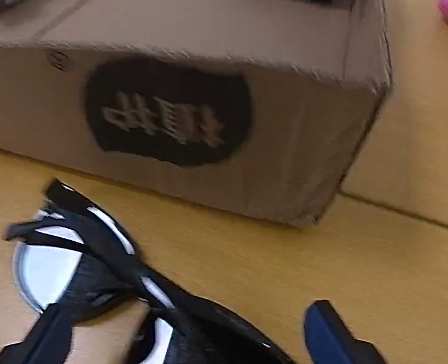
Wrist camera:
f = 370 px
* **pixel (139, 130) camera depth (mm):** 139
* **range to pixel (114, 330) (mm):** 139
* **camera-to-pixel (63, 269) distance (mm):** 148
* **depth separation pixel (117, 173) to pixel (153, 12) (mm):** 123
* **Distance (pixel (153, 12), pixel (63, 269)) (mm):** 241
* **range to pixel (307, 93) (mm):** 103
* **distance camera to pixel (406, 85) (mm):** 243
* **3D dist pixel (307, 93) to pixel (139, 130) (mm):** 67
